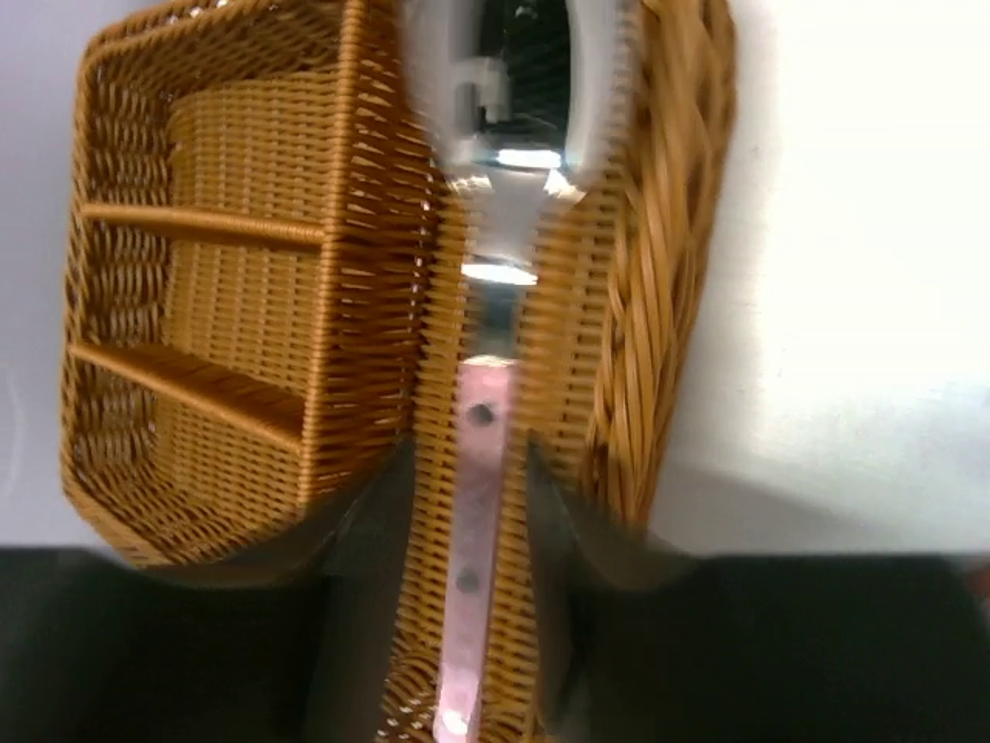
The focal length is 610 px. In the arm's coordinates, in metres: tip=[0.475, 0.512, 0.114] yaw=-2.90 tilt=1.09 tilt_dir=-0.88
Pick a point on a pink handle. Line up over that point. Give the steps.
Pink handle: pixel (484, 387)
Where the gripper would land: (629, 435)
Offset right in the picture ≈ 0.015 m, after correcting for the viewing angle (in raw pixels, the point is left of the landing spot)
Offset up in the picture ≈ 0.014 m
Picture right, in the arm's axes = (cos(yaw), sin(yaw)) = (cos(-2.90), sin(-2.90)) = (-0.971, -0.239)
Picture up, in the arm's axes = (-sin(yaw), cos(yaw)) = (0.239, -0.971)
Move = offset right × picture right + offset up × picture up = 0.015 × (-0.971, -0.239) + 0.014 × (0.239, -0.971) = (-0.011, -0.017) m
Goal = tip + move = (0.475, 0.512) + (-0.011, -0.017) = (0.464, 0.495) m
Length of the move = √((-0.011)² + (-0.017)²) = 0.02025 m
Lined up already (within 0.02 m)? 0.02025 ≥ 0.02, so no
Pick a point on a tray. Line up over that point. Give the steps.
Tray: pixel (201, 310)
Where the gripper would land: (629, 435)
Offset right in the picture ≈ -0.291 m
Offset up in the picture ≈ 0.068 m
Picture right, in the arm's axes = (cos(yaw), sin(yaw)) = (cos(-2.90), sin(-2.90)) = (-0.971, -0.239)
Picture up, in the arm's axes = (-sin(yaw), cos(yaw)) = (0.239, -0.971)
Move = offset right × picture right + offset up × picture up = -0.291 × (-0.971, -0.239) + 0.068 × (0.239, -0.971) = (0.299, 0.004) m
Goal = tip + move = (0.475, 0.512) + (0.299, 0.004) = (0.774, 0.516) m
Length of the move = √(0.299² + 0.004²) = 0.299 m
Lined up already (within 0.02 m)? 0.299 ≥ 0.02, so no
